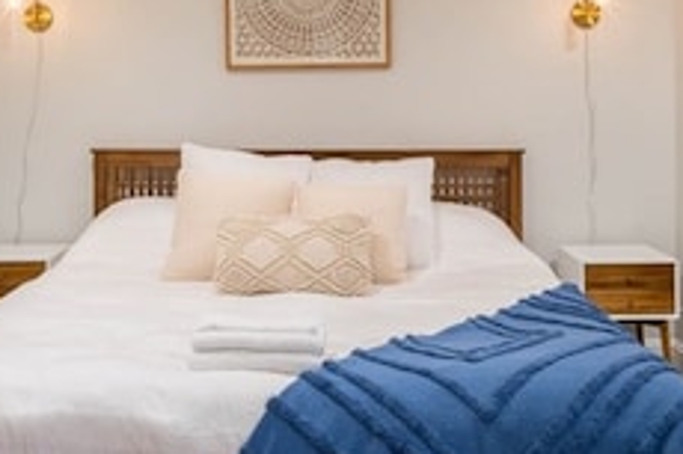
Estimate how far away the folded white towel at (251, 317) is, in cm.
214.3
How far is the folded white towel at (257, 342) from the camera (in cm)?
192.4
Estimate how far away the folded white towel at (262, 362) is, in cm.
190.8
